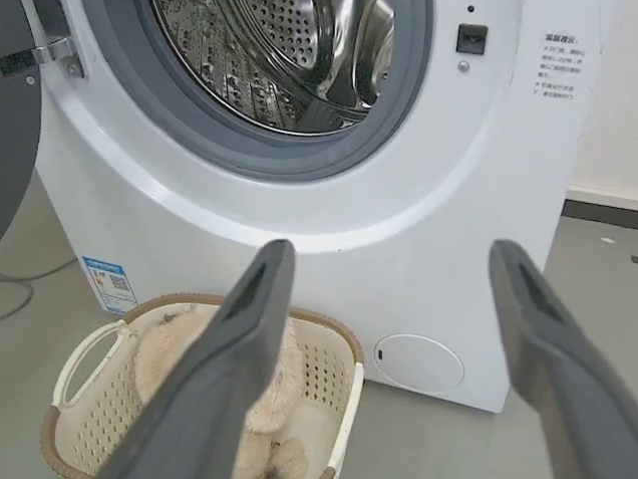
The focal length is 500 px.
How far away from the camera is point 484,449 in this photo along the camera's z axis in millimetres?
603

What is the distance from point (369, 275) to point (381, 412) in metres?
0.224

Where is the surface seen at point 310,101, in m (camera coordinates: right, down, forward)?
(-0.014, -0.239, 0.865)

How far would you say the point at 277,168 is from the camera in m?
0.524

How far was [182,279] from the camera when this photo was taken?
0.673 metres

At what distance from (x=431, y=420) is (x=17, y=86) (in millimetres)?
598

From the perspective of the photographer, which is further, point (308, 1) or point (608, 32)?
point (308, 1)

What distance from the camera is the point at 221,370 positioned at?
0.265ft

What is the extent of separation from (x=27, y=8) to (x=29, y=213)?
71.1cm

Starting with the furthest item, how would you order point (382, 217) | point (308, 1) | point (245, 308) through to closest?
point (308, 1) > point (382, 217) > point (245, 308)

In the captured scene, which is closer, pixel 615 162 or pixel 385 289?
pixel 385 289

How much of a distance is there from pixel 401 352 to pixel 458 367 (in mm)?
70

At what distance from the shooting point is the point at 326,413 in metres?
0.603

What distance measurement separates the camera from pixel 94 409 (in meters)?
0.563

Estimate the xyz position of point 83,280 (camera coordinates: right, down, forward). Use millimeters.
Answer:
(-409, 72, 920)

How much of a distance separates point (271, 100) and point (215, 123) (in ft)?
0.969

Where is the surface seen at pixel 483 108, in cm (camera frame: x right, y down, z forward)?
(13.7, -10.9, 39.8)

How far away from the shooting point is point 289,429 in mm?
590

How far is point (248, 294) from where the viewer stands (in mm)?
99

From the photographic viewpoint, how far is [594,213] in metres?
0.909

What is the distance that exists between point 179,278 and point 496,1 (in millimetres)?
504

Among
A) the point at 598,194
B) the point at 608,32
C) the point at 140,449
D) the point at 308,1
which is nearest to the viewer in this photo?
the point at 140,449

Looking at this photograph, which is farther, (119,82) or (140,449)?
(119,82)
